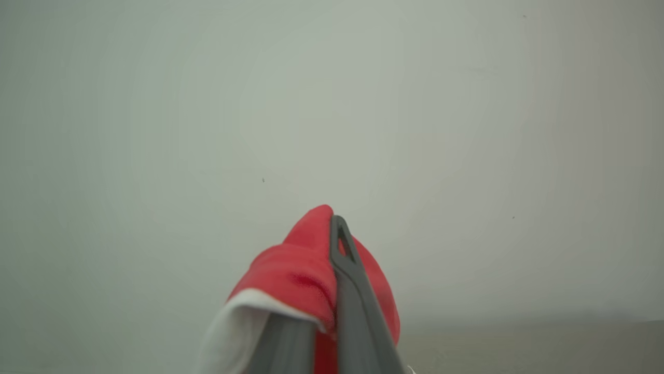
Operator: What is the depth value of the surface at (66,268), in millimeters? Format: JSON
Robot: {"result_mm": 536}
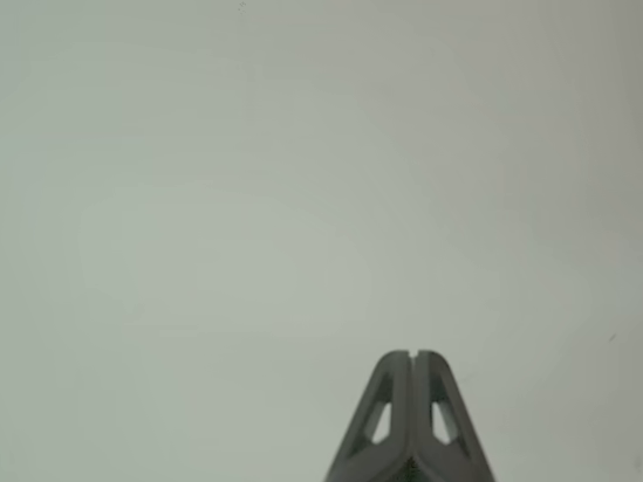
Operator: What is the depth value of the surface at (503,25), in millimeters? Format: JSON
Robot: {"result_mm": 544}
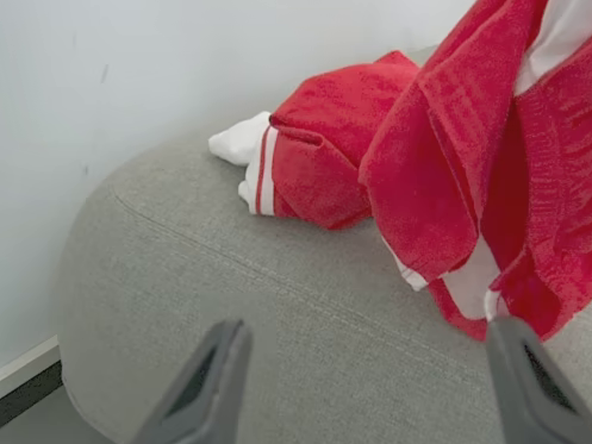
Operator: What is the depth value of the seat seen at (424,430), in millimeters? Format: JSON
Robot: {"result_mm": 353}
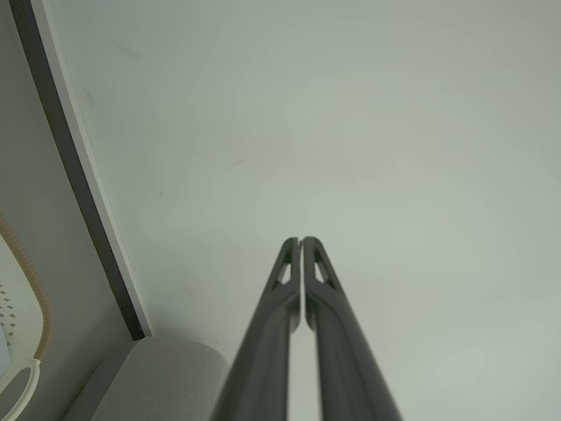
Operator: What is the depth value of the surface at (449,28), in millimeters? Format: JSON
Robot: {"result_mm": 487}
